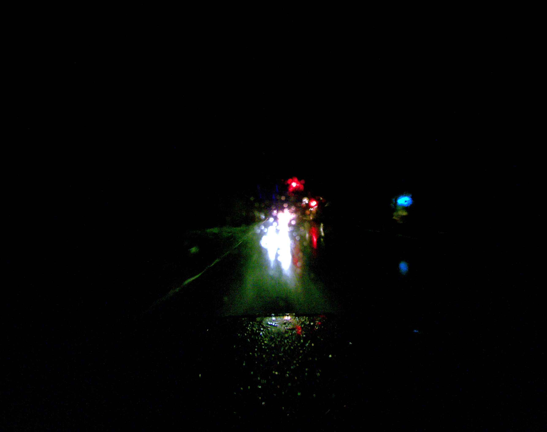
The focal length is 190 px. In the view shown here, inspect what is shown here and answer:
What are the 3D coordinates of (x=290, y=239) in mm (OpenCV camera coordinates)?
(1005, 1359, 12026)

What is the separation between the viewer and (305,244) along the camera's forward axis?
10.2 m

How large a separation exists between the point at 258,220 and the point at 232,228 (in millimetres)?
10048

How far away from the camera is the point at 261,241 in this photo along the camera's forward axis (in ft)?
38.0

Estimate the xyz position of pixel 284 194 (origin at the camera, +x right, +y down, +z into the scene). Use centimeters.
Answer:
(262, -631, 5112)

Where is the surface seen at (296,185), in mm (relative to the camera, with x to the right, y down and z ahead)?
(3995, -5999, 35070)

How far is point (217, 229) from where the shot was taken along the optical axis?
21.3 m

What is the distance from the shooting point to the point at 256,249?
367 inches

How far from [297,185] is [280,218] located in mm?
12078

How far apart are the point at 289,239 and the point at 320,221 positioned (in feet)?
55.4

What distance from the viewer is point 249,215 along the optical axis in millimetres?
30574

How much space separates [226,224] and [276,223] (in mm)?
6487

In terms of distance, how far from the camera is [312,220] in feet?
107

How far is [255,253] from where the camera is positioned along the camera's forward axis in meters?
8.30

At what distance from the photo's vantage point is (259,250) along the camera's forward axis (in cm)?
893

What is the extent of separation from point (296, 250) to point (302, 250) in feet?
0.96

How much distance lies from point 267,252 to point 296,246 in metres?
1.85

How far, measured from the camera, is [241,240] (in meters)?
12.3
